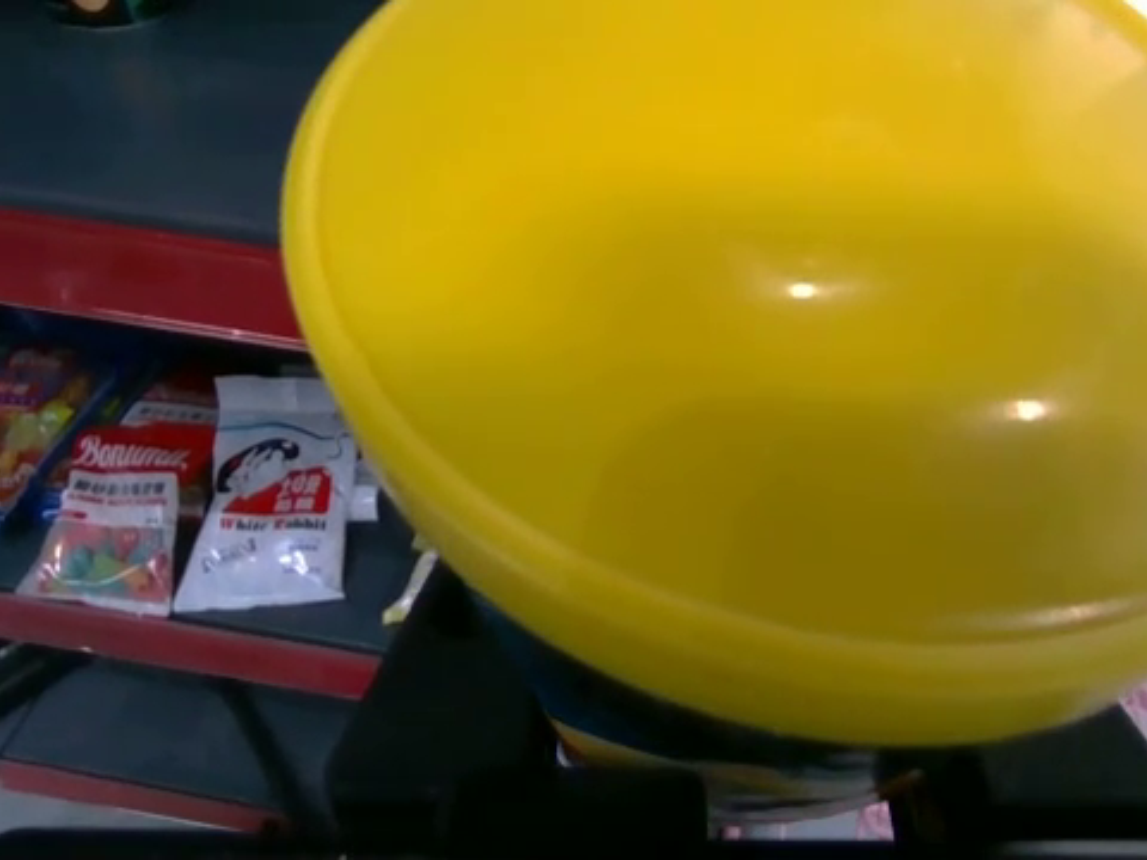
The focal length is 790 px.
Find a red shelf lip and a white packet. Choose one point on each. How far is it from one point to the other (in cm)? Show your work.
Red shelf lip: pixel (154, 278), depth ≈ 31.9 cm
White packet: pixel (266, 560), depth ≈ 65.3 cm
Gap across the image ≈ 20.2 cm
Depth gap = 65.3 − 31.9 = 33.4 cm
Distance = √(gap across the image² + depth gap²) = √(20.2² + 33.4²) = 39.0 cm
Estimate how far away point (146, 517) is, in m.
0.66
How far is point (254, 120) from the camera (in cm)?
36.9
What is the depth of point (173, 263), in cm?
31.5
